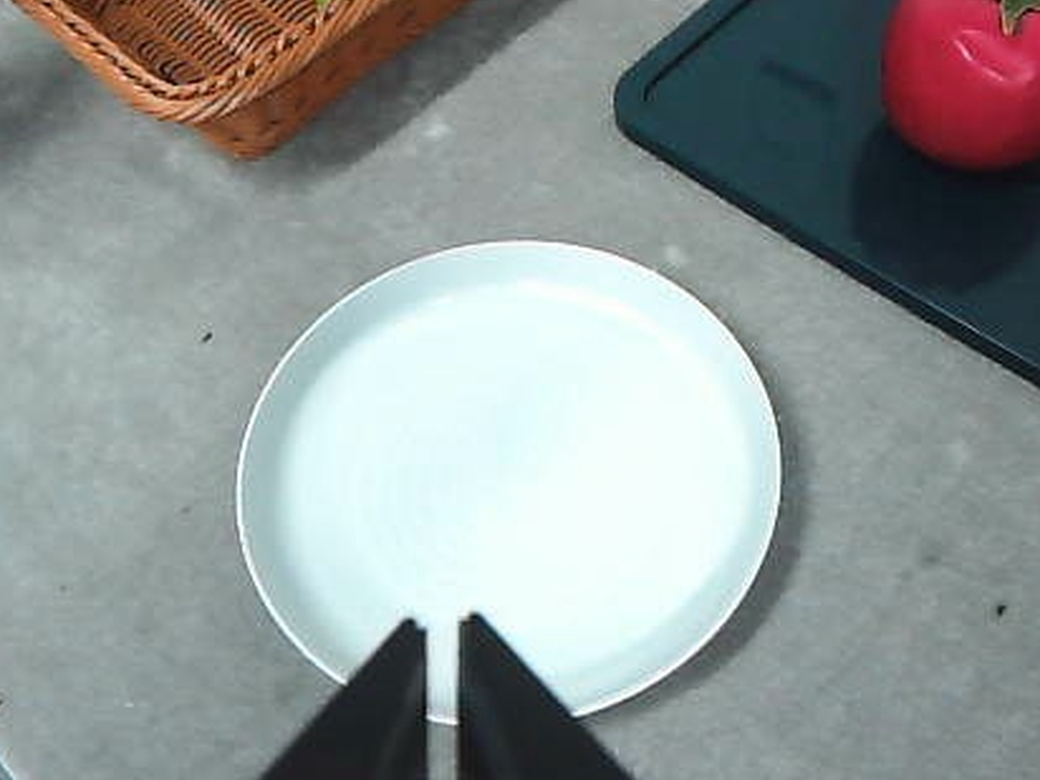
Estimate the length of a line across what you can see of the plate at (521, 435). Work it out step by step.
Physical size ≈ 18.4 cm
Opposite edges: (238, 482), (778, 482)
Apparent size = 778 − 238 = 540 px
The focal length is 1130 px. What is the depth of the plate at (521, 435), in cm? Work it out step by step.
Distance from the camera = focal length × physical size ÷ apparent size = 1130 × 18.4 ÷ 540 = 38.5 cm
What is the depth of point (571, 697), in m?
0.352
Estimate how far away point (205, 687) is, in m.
0.382
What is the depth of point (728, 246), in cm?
44.2
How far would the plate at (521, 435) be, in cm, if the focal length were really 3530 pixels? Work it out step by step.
Distance from the camera = focal length × physical size ÷ apparent size = 3530 × 18.4 ÷ 540 = 120.3 cm
